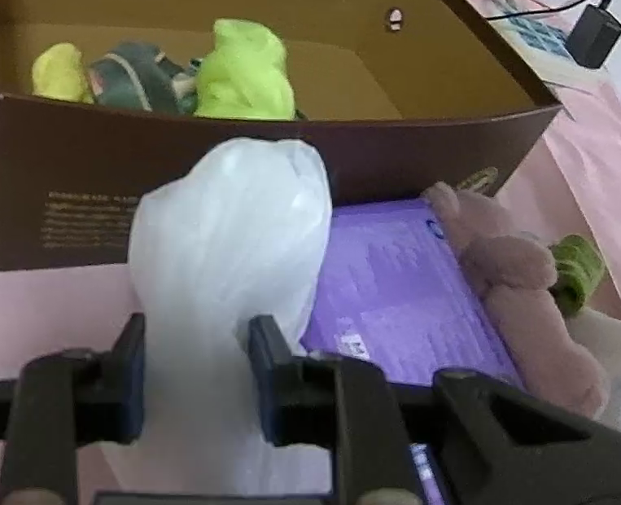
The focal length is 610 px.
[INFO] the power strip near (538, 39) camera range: 62 centimeters
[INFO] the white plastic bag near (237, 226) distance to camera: 14 centimeters
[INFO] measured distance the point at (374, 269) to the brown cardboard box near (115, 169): 12 centimeters
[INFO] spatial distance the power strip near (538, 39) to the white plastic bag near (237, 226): 61 centimeters
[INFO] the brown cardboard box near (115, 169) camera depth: 21 centimeters
